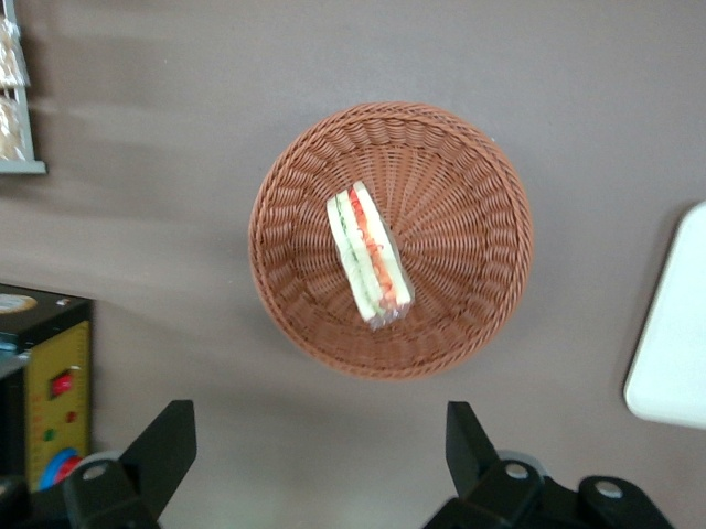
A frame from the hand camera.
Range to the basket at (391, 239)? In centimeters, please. 41.2 cm
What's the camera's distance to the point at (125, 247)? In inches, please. 20.3 in
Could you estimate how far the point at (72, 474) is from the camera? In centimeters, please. 10.3 cm
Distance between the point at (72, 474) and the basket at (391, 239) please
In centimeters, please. 33.5 cm
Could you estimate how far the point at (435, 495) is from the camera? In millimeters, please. 574 mm
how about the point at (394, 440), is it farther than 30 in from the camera nope
